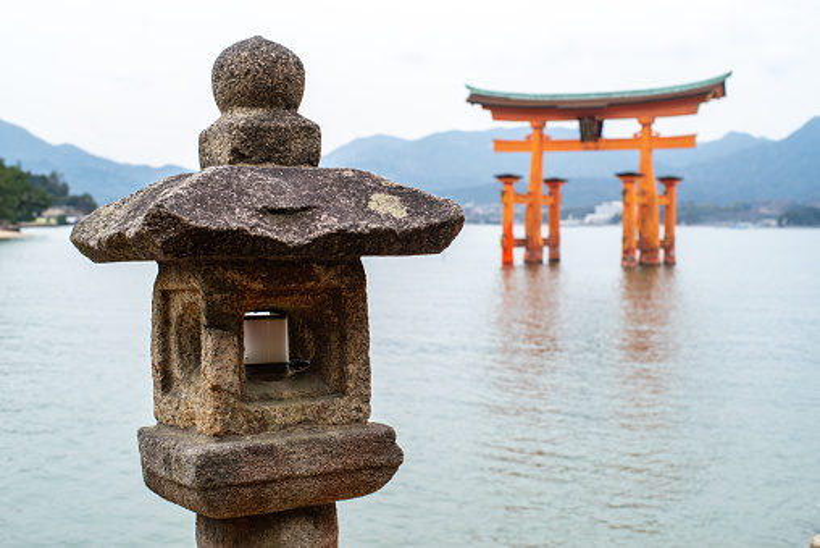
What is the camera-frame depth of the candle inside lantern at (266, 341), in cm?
318.8
